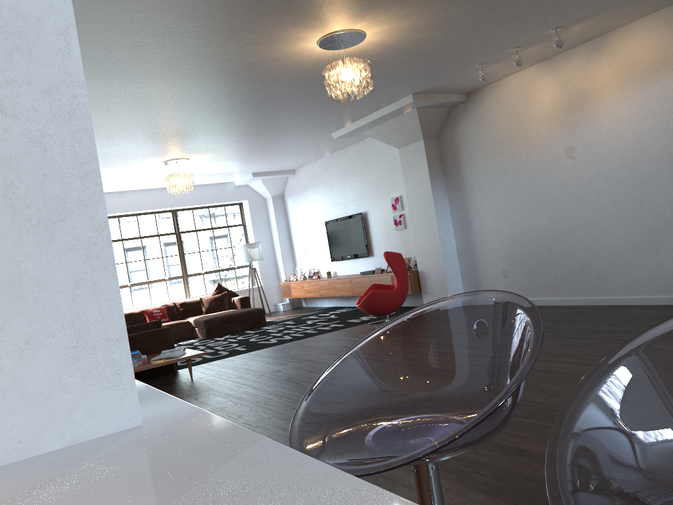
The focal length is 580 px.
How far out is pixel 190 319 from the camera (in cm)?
1056

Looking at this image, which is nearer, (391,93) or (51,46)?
(51,46)

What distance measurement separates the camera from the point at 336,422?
1.19 meters

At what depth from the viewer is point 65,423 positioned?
1.14 meters

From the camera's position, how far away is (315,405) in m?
1.22

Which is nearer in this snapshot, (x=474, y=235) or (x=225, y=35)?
(x=225, y=35)

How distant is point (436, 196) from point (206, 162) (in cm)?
404

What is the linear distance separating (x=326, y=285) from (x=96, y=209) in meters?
10.0

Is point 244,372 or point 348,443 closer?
point 348,443

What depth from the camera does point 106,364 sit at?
46.6 inches

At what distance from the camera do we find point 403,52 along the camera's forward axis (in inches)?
231

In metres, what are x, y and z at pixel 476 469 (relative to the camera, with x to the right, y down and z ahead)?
(0.68, 1.04, 2.81)

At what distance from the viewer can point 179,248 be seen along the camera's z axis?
12.4 m

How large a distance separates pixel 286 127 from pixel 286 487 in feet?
25.9

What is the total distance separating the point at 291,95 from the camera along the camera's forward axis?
6709mm

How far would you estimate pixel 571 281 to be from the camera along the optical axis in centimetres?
715

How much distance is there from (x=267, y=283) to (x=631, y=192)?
8363 mm

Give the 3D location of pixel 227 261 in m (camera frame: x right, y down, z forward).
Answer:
(-2.43, 0.20, 13.01)

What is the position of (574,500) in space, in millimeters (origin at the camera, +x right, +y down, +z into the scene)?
(263, 274, 646)

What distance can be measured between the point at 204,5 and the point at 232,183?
349 inches

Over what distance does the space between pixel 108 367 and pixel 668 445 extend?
3.26ft

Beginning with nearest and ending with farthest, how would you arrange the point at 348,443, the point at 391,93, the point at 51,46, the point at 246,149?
the point at 348,443 < the point at 51,46 < the point at 391,93 < the point at 246,149

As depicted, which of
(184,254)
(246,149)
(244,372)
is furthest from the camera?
(184,254)
